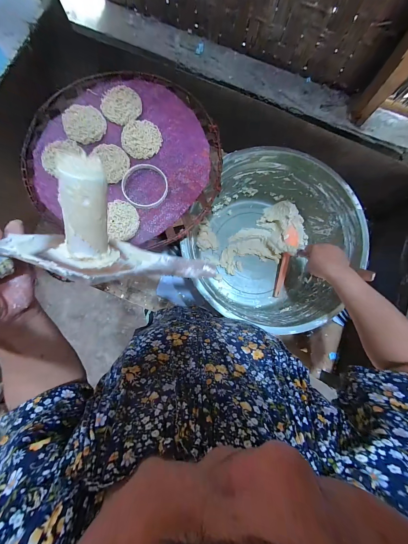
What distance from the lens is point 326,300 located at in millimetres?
485

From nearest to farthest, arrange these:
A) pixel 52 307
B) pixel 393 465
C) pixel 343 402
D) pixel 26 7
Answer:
pixel 393 465 → pixel 343 402 → pixel 26 7 → pixel 52 307

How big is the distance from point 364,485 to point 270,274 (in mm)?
495

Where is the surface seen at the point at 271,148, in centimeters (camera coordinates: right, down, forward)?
(15.6, -28.5, 48.4)

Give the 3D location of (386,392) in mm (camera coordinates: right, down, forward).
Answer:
(210, 139, 242)

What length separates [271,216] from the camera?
2.077ft

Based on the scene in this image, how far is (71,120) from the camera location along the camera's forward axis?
0.417m

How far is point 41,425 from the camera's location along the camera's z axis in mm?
220

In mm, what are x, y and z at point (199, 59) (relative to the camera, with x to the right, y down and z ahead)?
(-12, -594, 585)

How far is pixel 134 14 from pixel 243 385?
95.8cm

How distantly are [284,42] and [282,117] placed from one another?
191 millimetres

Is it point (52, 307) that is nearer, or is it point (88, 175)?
point (88, 175)

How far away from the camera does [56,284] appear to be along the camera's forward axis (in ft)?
4.197

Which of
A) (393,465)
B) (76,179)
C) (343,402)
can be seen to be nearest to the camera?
(76,179)

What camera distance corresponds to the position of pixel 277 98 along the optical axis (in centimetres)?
57.2

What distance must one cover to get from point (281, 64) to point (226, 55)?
154mm

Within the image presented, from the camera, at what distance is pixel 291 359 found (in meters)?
0.287

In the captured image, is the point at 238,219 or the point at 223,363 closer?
the point at 223,363

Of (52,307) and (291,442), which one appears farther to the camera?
(52,307)

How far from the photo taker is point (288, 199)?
60.7 centimetres

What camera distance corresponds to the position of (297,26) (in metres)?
0.500

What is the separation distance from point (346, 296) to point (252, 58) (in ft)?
2.241

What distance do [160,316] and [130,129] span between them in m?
0.420
